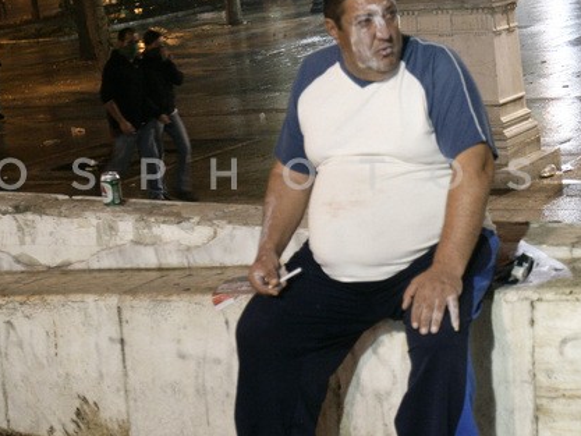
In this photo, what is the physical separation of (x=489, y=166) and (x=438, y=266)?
0.37 meters

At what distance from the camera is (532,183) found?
10.2 metres

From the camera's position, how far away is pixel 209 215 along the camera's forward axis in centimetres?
552

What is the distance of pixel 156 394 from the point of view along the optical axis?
4.99 metres

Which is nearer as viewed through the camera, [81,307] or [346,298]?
[346,298]

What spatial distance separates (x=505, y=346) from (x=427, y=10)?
6.48m

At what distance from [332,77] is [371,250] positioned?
59 centimetres

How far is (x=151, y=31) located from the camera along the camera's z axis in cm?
1133

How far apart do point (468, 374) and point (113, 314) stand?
5.22ft

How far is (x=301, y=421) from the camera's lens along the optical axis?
4.30 metres

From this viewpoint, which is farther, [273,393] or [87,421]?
[87,421]

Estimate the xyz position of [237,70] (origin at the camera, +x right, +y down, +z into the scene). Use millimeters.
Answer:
(-879, -2462, 21348)

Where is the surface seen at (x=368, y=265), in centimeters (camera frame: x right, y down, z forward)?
(25, 15, 408)

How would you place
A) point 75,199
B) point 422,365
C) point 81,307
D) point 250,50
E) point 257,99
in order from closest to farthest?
point 422,365 < point 81,307 < point 75,199 < point 257,99 < point 250,50

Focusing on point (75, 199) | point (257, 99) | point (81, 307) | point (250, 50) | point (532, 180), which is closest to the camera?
point (81, 307)

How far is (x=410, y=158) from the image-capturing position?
4.02m

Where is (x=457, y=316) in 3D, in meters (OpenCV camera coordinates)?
(0.51, 0.30, 3.87)

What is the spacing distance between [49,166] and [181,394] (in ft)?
30.4

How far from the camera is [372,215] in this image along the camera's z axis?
13.3 feet

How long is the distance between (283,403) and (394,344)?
1.55 ft

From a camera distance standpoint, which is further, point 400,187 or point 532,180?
point 532,180

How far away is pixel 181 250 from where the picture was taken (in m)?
5.54

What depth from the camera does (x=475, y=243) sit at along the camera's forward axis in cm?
395
